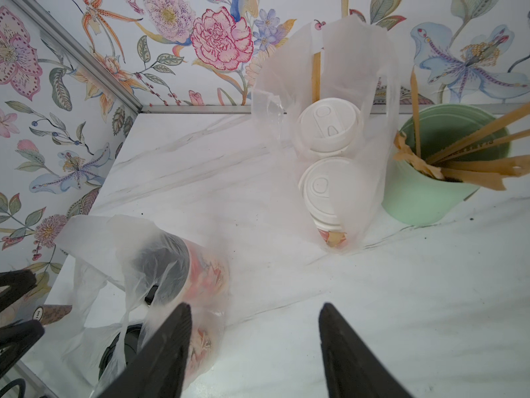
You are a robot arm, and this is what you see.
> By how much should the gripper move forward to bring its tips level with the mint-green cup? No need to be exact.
Approximately 192 millimeters
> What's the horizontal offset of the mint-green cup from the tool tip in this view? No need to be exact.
Right 215 millimeters
